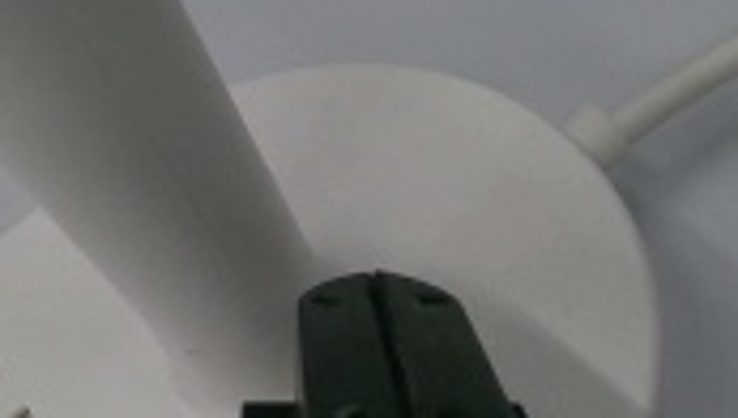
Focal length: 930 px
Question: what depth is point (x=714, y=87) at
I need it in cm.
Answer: 17.3

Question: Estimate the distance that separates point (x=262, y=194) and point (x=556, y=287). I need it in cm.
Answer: 4.4

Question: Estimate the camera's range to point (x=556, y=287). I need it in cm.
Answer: 12.2

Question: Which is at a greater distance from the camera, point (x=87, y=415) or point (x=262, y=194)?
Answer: point (x=87, y=415)

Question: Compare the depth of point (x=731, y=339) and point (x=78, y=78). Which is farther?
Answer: point (x=731, y=339)

